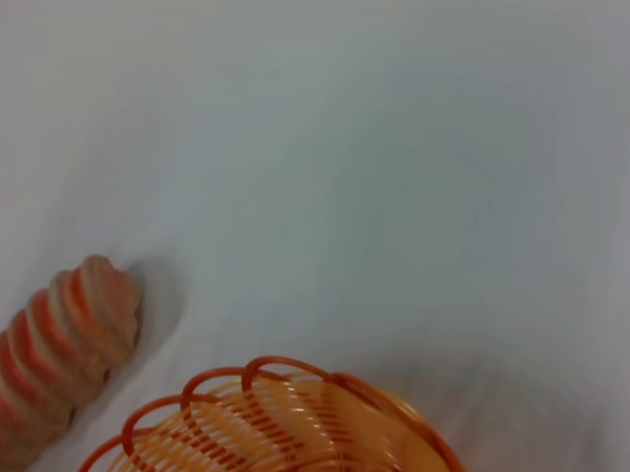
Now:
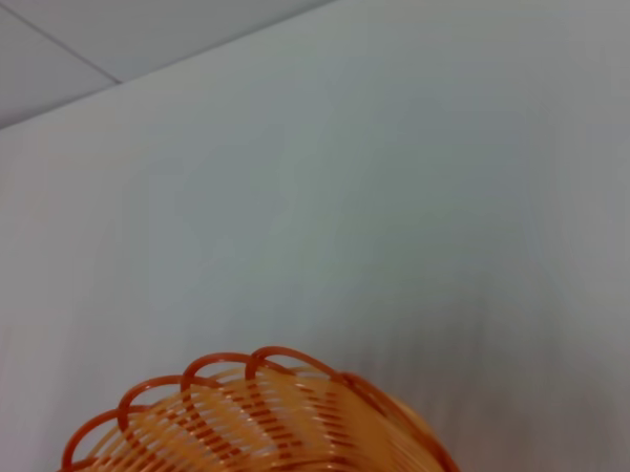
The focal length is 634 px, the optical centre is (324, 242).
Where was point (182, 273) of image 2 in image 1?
[168, 112]
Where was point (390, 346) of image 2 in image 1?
[349, 199]
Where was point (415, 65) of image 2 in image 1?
out of view
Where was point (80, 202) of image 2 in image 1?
[77, 33]
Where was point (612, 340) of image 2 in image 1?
[544, 211]
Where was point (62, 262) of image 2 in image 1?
[53, 89]
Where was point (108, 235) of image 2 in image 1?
[101, 68]
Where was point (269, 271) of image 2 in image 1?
[251, 120]
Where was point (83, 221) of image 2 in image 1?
[78, 52]
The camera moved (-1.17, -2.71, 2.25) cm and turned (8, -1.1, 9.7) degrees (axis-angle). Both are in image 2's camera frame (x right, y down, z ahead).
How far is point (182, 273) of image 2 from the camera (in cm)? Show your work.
Match in image 1: (168, 112)
Lens distortion: small
With the camera's turn undone = (168, 112) rotated by (-8, 1.1, -9.7) degrees = (171, 229)
Shift in y = 229 − 273 = -44 px
Pixels from centre = 229 − 242 = -13 px
Depth = (focal length × move down − pixels from centre × move ahead) / shift = (634 × (-2.71) − (-13) × 2.25) / (-44) = (-1718.14 − (-29.25)) / (-44) = -1688.89 / (-44) = 38.4 cm
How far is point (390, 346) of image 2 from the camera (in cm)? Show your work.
Match in image 1: (349, 199)
Lens distortion: small
With the camera's turn undone = (349, 199) rotated by (-8, 1.1, -9.7) degrees = (361, 283)
Shift in y = 283 − 346 = -63 px
Pixels from centre = 283 − 242 = 41 px
Depth = (focal length × move down − pixels from centre × move ahead) / shift = (634 × (-2.71) − 41 × 2.25) / (-63) = (-1718.14 − 92.25) / (-63) = -1810.39 / (-63) = 28.7 cm
